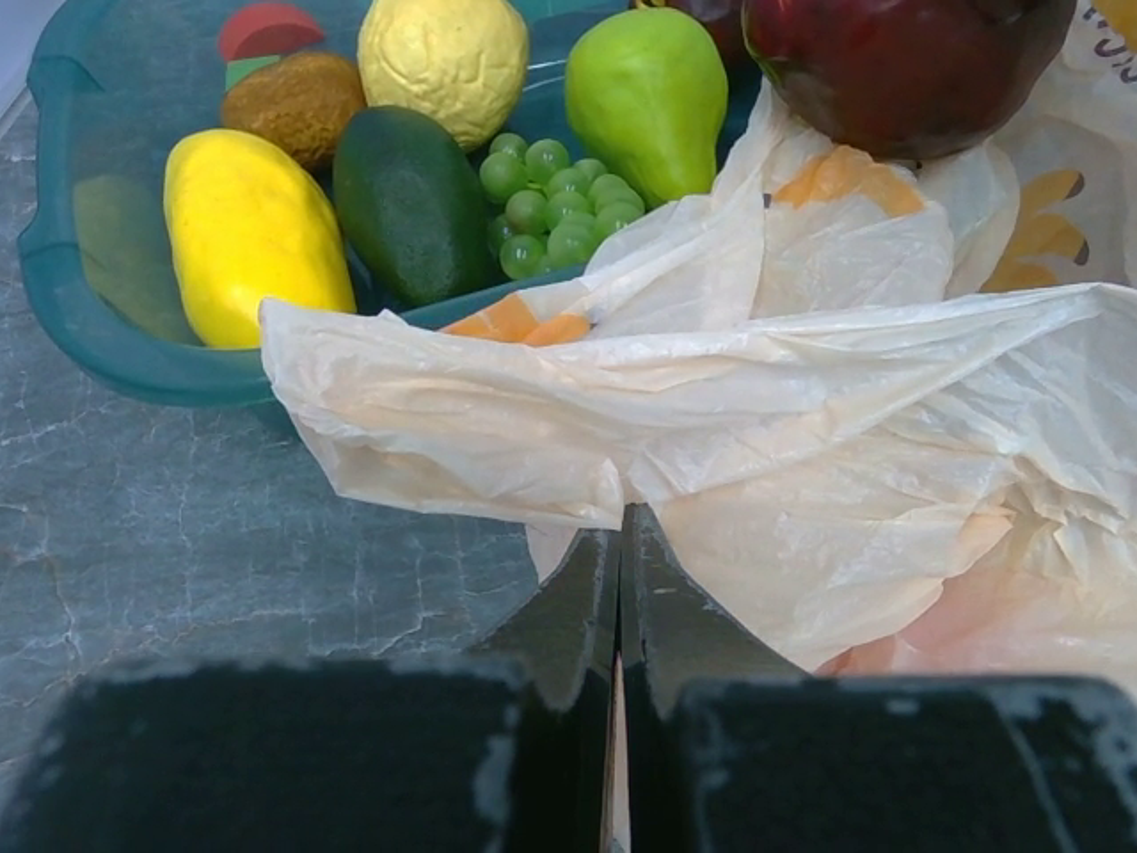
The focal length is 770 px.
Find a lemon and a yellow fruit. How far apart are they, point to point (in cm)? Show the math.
Lemon: at (441, 54), depth ≈ 31.6 cm
Yellow fruit: at (253, 230), depth ≈ 27.1 cm
Offset in the image plane ≈ 10.1 cm
Depth offset = 31.6 − 27.1 = 4.5 cm
Total distance = √(offset in the image plane² + depth offset²) = √(10.1² + 4.5²) = 11.1 cm
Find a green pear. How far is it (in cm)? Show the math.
Location: (645, 75)
Edges: (565, 107), (725, 107)
Span in pixels = 725 − 565 = 160 px
Actual span ≈ 6.6 cm
Distance from the camera = focal length × actual span / span in pixels = 770 × 6.6 / 160 = 31.8 cm
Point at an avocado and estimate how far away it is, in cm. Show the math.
Location: (409, 199)
Edges: (341, 224), (479, 182)
Span in pixels = √((479 − 341)² + (224 − 182)²) = 144 px
Actual span ≈ 5.5 cm
Distance from the camera = focal length × actual span / span in pixels = 770 × 5.5 / 144 = 29.4 cm
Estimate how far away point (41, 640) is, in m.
0.25
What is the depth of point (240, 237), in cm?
26.9
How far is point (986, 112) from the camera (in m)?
0.18
